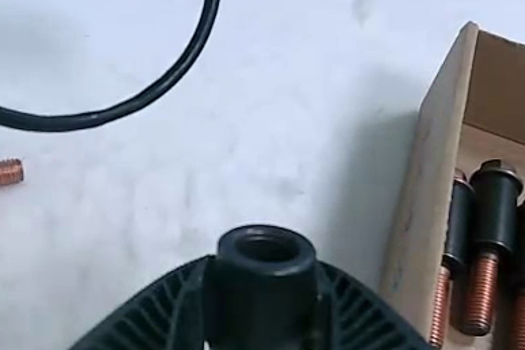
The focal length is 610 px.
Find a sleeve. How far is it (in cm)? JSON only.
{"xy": [260, 327], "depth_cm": 12.1}
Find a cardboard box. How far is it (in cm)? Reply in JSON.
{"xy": [429, 184], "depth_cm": 20.4}
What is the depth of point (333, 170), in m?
0.25
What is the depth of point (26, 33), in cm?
27.1
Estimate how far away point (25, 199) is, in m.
0.22
